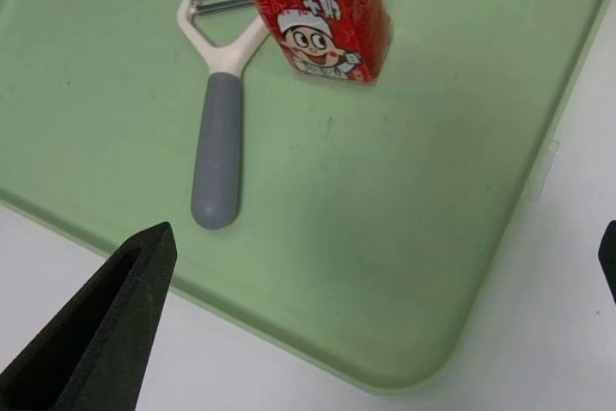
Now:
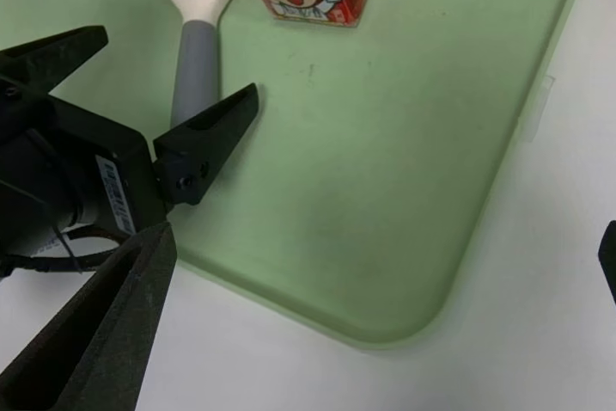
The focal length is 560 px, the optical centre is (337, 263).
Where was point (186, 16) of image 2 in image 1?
[212, 68]
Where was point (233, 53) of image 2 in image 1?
[255, 104]
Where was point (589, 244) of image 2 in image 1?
[591, 299]
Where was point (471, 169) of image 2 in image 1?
[480, 224]
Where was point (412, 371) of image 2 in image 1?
out of view
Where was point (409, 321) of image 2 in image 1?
[418, 366]
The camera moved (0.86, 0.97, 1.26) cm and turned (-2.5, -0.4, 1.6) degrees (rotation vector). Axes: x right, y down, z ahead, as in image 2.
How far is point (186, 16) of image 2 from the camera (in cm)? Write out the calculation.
Match in image 1: (212, 68)
Lens distortion: small
With the camera's turn undone = (212, 68) rotated by (2.5, 0.4, -1.6) degrees = (208, 44)
Parallax in y = 44 - 16 = 28 px
Pixels from centre = 44 - 263 = -219 px
Depth = (focal length · move down - pixels from centre · move ahead) / parallax = (560 · 0.97 - (-219) · 1.26) / 28 = (543.2 - (-275.94)) / 28 = 819.14 / 28 = 29.3 cm
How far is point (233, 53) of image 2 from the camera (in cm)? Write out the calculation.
Match in image 1: (255, 104)
Lens distortion: small
With the camera's turn undone = (255, 104) rotated by (2.5, 0.4, -1.6) degrees = (253, 80)
Parallax in y = 80 - 53 = 27 px
Pixels from centre = 80 - 263 = -183 px
Depth = (focal length · move down - pixels from centre · move ahead) / parallax = (560 · 0.97 - (-183) · 1.26) / 27 = (543.2 - (-230.58)) / 27 = 773.78 / 27 = 28.7 cm
